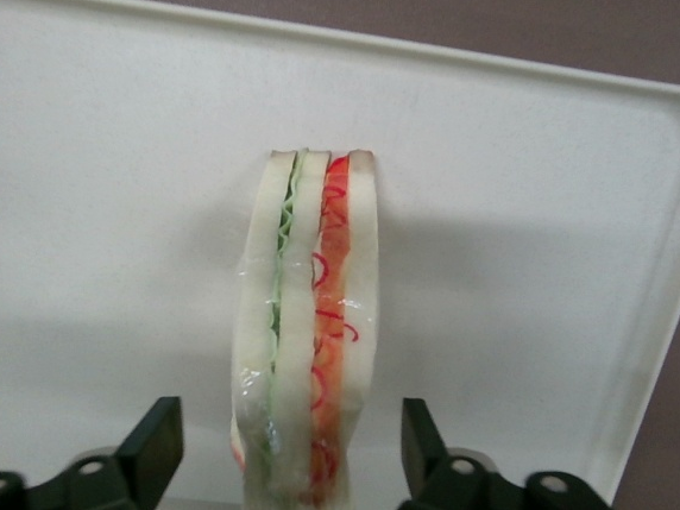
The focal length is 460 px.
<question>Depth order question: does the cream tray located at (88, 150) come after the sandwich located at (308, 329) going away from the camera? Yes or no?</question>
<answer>Yes.</answer>
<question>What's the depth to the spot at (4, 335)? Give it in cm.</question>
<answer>22.2 centimeters.</answer>
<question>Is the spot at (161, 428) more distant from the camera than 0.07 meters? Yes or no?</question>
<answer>Yes.</answer>
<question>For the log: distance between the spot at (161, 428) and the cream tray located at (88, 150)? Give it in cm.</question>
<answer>~13.4 centimeters</answer>
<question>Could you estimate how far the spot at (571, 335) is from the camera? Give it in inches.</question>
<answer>The spot at (571, 335) sits about 9.4 inches away.</answer>
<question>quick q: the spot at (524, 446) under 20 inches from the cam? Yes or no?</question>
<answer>Yes.</answer>
